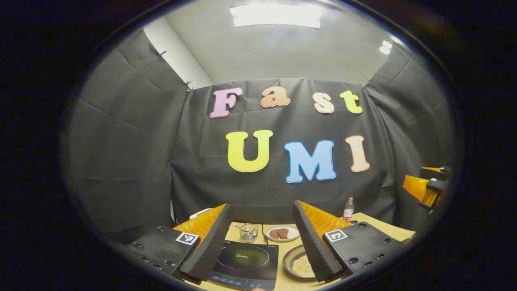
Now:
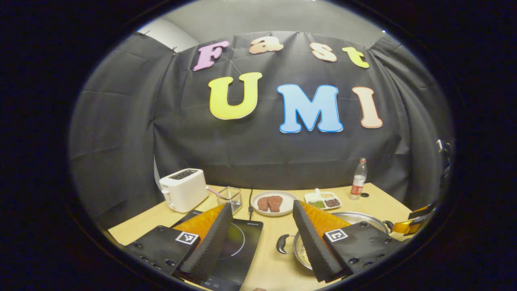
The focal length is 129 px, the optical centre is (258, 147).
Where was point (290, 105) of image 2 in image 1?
[294, 160]
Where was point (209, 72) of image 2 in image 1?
[225, 121]
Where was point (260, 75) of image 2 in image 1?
[271, 133]
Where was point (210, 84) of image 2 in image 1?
[227, 136]
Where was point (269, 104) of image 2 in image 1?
[278, 159]
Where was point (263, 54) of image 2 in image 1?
[273, 109]
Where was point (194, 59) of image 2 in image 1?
[209, 103]
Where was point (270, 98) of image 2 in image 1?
[278, 154]
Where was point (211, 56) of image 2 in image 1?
[226, 105]
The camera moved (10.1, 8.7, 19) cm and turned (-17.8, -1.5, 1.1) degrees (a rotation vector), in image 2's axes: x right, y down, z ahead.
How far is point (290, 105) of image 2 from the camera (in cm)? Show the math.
Match in image 1: (294, 160)
Lens distortion: too large to triangulate
Depth ≈ 66.5 cm
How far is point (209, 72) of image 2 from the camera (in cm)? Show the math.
Match in image 1: (225, 121)
Lens distortion: too large to triangulate
Depth ≈ 73.7 cm
